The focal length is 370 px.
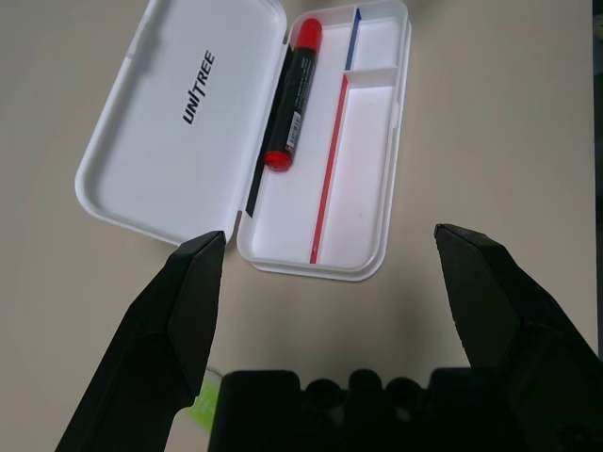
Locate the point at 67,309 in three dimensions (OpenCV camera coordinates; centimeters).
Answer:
(-15.6, 5.4, 24.5)

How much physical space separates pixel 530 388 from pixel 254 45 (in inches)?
9.82

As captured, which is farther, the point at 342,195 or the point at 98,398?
the point at 342,195

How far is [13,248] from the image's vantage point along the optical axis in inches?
10.94

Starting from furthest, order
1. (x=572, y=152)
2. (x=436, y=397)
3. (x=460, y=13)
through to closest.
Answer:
(x=460, y=13) → (x=572, y=152) → (x=436, y=397)

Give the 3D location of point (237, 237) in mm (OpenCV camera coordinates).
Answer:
(-38, 5, 223)

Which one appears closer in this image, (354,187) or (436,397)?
(436,397)

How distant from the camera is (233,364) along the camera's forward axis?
203mm

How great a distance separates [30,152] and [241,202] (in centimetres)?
22.0

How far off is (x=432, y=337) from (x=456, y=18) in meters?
0.22

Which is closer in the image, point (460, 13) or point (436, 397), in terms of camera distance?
point (436, 397)

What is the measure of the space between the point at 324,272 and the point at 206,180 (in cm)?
8.7

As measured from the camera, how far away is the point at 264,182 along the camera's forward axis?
9.43 inches

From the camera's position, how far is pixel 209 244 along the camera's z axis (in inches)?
4.42

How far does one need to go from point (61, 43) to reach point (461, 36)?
0.37 metres

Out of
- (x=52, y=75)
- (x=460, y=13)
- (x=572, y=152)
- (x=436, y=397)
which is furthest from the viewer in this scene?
(x=52, y=75)

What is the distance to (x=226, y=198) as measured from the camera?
8.87 inches

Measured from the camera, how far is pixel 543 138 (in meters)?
0.21

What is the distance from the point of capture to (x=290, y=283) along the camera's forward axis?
0.21 meters

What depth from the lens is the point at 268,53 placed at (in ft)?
0.85

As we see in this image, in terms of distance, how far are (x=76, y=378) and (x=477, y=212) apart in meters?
0.25

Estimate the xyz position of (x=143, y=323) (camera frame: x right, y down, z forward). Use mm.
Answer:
(-34, 20, 79)

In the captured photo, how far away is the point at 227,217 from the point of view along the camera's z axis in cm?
22.5
